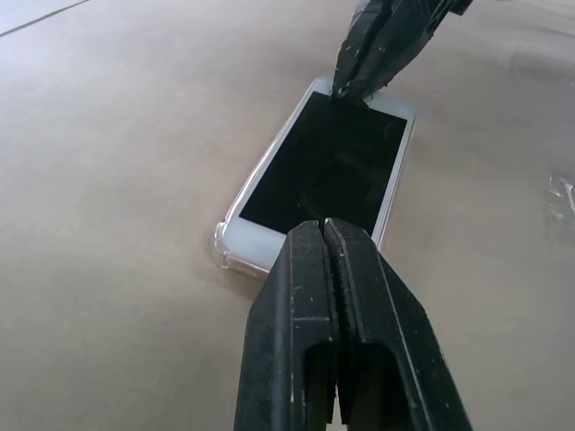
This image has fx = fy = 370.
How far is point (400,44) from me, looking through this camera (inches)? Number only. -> 6.5
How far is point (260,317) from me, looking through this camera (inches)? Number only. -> 2.5
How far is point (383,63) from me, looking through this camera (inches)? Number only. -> 6.7
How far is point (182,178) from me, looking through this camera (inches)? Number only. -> 6.1
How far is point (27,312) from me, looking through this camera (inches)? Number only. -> 4.5
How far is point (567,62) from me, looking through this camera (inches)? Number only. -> 10.6
